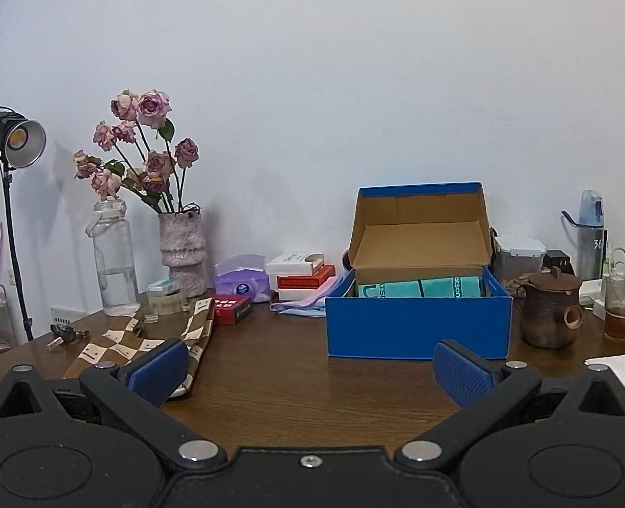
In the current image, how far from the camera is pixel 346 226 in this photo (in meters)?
0.978

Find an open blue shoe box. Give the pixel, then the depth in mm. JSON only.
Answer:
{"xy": [417, 321], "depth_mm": 561}

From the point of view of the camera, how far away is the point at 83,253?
124.6 centimetres

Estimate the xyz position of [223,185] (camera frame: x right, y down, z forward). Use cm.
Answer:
(-26.1, -19.8, 106.8)

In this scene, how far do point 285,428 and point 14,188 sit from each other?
1814 mm

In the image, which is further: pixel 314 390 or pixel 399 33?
pixel 399 33

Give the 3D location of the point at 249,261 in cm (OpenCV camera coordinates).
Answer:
(-16.0, 1.9, 94.6)

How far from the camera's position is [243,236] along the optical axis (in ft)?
3.502

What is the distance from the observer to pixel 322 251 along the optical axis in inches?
39.51

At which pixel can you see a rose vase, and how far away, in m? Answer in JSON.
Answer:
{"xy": [183, 246], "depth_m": 0.964}

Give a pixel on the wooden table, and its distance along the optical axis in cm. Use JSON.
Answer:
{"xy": [302, 386], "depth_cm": 54.4}

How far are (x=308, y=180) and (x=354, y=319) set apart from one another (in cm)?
50.8

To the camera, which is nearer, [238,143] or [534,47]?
[534,47]

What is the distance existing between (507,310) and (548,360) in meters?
0.136

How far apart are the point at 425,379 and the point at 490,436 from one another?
51.3 cm

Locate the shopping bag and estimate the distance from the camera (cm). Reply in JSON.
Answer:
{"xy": [123, 346], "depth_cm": 61.2}

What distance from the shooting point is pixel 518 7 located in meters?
0.711

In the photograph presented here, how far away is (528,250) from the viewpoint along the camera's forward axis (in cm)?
76.9

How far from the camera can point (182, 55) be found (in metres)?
1.055

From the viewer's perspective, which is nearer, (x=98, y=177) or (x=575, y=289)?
(x=575, y=289)

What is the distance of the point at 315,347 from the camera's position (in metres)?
0.675

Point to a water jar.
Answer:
(114,263)
